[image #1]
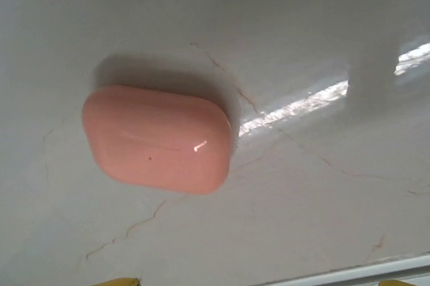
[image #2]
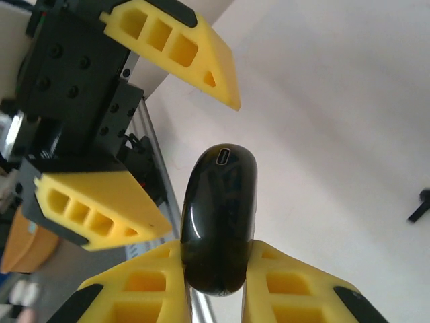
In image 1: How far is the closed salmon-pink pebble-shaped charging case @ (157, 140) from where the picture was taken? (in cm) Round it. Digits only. 12
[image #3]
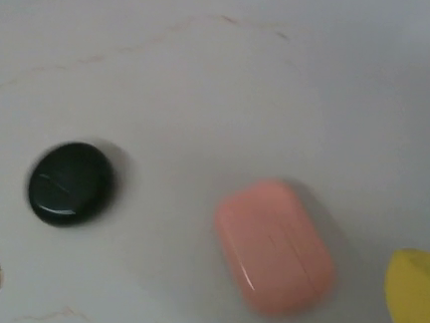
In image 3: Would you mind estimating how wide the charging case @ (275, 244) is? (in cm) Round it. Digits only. 4
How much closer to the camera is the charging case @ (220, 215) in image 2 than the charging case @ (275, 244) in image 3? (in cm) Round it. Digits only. 11
